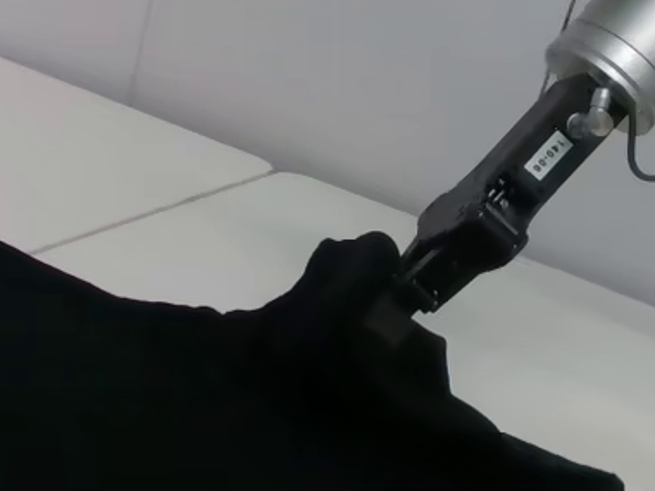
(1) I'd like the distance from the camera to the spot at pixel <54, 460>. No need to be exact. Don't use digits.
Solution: forty-one centimetres
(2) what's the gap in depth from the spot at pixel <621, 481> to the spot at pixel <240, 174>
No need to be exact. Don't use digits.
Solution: thirty-three centimetres
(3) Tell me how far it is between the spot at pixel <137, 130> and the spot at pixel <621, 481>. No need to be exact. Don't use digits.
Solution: fifty-one centimetres
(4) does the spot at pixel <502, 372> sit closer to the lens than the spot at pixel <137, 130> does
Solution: yes
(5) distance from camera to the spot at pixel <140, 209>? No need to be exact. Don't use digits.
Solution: seventy-one centimetres
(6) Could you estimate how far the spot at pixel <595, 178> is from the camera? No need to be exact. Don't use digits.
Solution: eighty-four centimetres
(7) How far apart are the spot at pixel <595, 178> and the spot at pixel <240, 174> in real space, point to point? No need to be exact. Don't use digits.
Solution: twenty-eight centimetres
